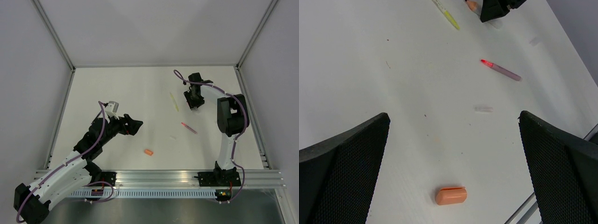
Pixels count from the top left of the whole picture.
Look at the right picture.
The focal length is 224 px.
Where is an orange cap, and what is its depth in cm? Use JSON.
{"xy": [451, 196], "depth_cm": 30.1}
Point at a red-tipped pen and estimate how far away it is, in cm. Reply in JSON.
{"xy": [500, 69], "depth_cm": 46.1}
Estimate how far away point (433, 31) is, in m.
0.42
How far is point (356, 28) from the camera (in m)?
0.34
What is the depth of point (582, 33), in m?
0.71
